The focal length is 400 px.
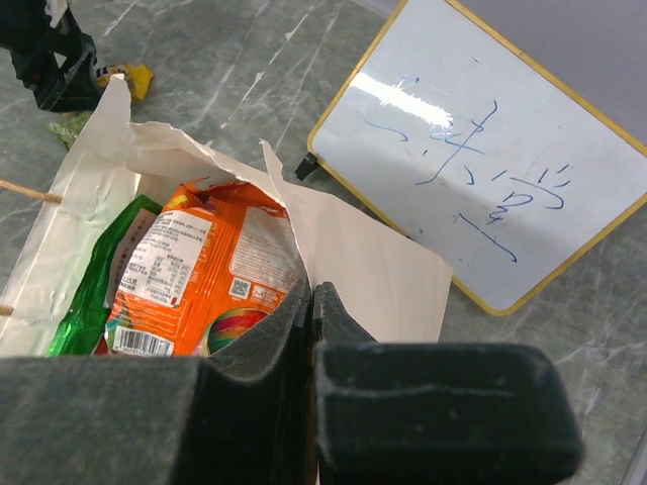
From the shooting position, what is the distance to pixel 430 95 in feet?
1.325

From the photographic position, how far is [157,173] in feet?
0.937

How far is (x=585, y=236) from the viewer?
0.382m

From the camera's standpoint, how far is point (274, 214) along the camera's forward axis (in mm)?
291

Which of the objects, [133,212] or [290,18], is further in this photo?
[290,18]

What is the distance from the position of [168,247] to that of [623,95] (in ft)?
1.681

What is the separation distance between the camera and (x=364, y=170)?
44.8 centimetres

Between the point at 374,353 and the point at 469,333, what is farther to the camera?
the point at 469,333

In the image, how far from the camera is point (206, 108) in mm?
520

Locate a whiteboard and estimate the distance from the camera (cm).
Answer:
[495, 172], 39.8 cm

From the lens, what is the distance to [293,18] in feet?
1.783

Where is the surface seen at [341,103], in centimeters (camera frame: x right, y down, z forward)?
(1.1, -15.1, 43.9)

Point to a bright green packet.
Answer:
[91, 292]

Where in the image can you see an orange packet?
(192,273)

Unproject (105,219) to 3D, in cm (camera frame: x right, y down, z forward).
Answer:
(-15.7, -1.4, 27.5)

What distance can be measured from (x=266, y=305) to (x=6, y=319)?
16.3 cm

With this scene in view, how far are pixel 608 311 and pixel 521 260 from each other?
14.2 cm

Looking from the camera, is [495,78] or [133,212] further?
[495,78]

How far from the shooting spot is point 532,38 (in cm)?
46.0

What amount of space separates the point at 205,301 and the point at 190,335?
0.022 metres
